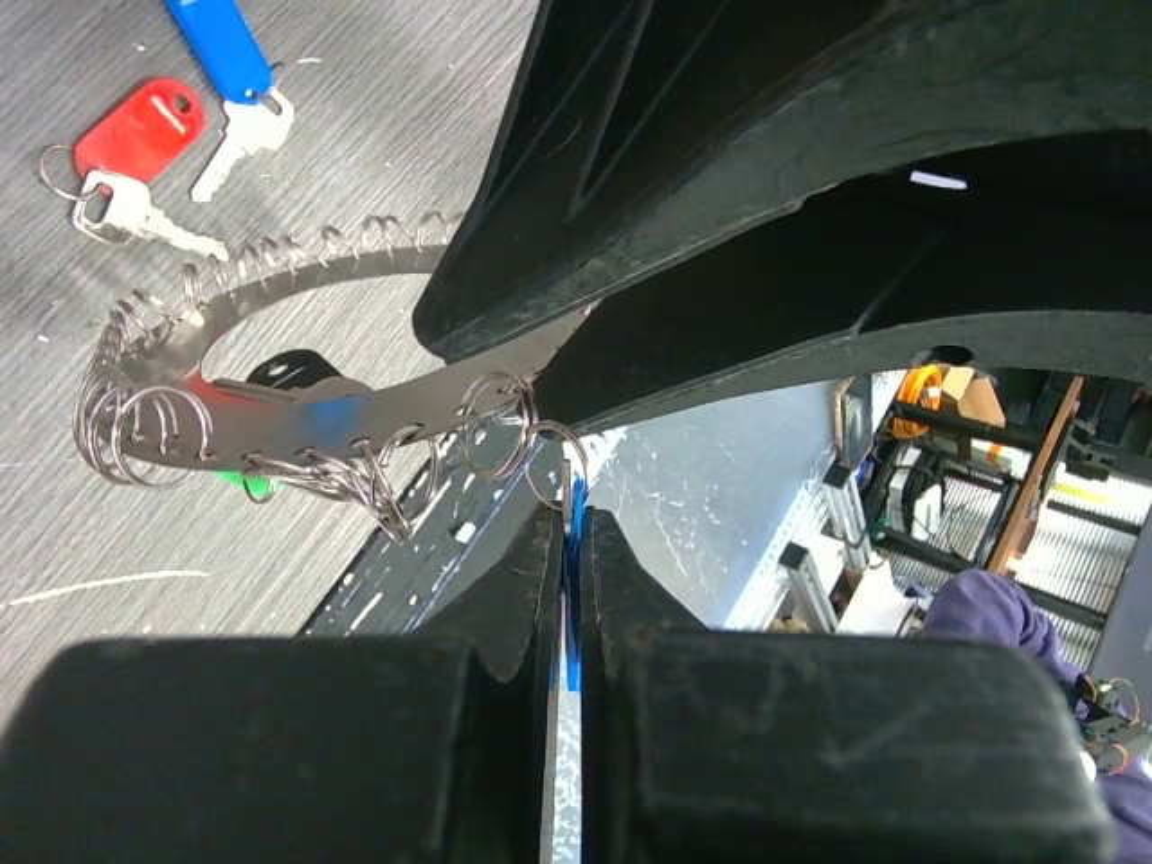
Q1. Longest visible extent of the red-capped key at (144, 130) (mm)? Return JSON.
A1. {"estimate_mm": 42}

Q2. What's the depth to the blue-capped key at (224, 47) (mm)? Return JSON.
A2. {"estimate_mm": 251}

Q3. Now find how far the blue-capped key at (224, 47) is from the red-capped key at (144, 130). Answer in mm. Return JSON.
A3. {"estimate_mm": 42}

